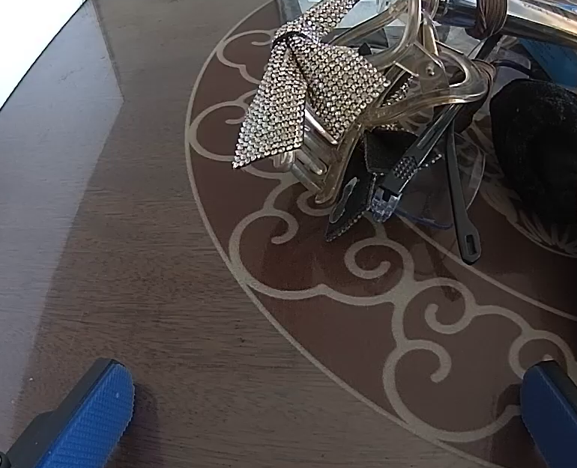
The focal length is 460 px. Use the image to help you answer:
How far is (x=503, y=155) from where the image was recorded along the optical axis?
0.13 meters

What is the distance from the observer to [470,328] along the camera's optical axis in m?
0.12

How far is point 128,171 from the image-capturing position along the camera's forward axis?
0.17m

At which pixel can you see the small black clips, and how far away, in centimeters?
(396, 171), 11.8 centimeters

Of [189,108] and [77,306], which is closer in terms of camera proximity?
[77,306]

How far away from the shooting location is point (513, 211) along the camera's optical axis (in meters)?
0.14

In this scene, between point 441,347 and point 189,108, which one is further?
point 189,108

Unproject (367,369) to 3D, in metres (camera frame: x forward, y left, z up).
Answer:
(0.117, -0.021, -0.036)

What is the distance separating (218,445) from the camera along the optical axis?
0.11 meters

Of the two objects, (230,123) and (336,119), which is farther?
(230,123)

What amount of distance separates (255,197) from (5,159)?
122 millimetres

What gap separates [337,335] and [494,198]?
0.07 m

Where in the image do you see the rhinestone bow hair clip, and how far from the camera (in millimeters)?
(314, 89), 121 millimeters

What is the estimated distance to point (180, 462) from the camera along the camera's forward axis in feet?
0.34

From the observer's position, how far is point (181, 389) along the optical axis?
0.384 ft

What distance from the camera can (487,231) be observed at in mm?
140

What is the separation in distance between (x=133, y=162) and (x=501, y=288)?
0.450 feet

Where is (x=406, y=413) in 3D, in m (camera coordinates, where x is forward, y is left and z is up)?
(0.109, -0.030, -0.046)

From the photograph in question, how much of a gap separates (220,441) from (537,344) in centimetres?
9.1
